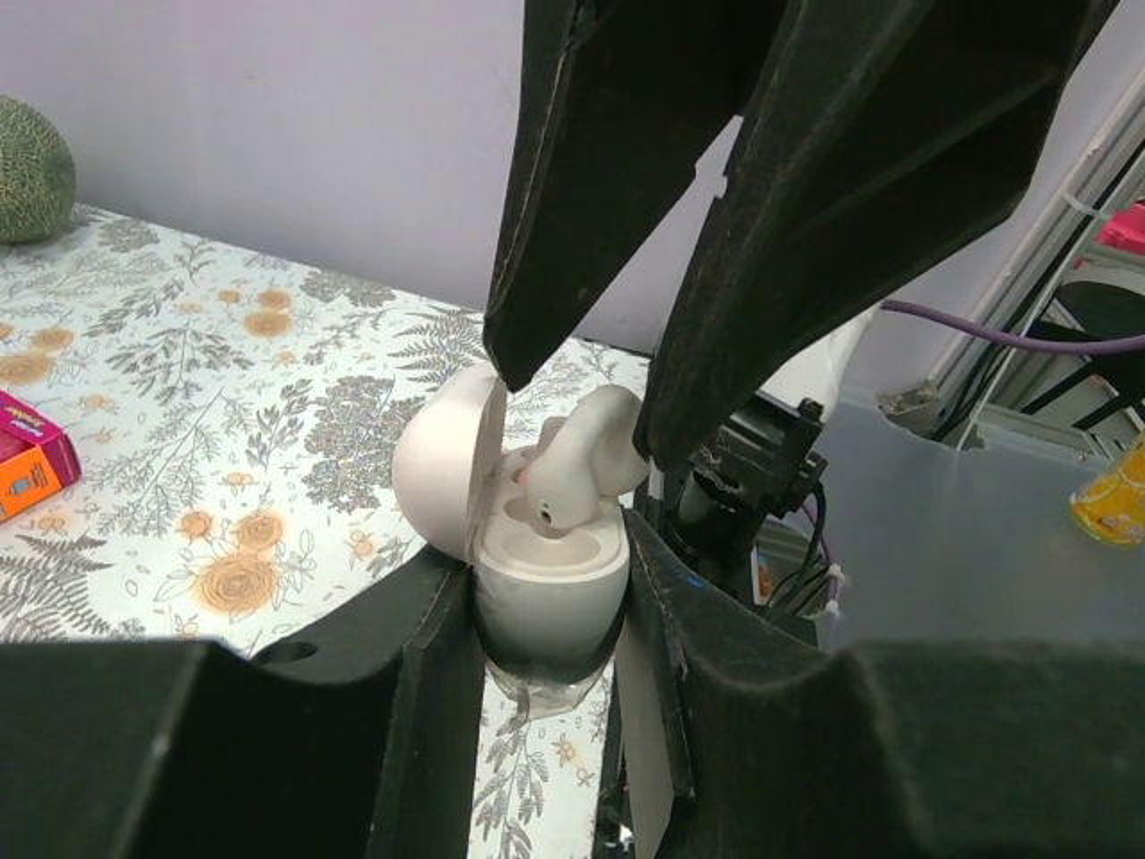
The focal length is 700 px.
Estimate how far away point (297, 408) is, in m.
0.55
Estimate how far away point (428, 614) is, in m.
0.09
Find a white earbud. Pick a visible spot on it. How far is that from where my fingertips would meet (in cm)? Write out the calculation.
Where the fingertips would meet: at (552, 521), depth ≈ 14.9 cm
White earbud: at (585, 460), depth ≈ 11.0 cm
Ahead = object depth − fingertip depth = 11.0 − 14.9 = -3.9 cm
Right of the fingertips ≈ 0.6 cm
Down from the fingertips ≈ -1.4 cm
Straight-line distance = √(ahead² + right² + down²) = √((-3.9)² + 0.6² + (-1.4)²) = 4.2 cm
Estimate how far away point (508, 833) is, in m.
0.35
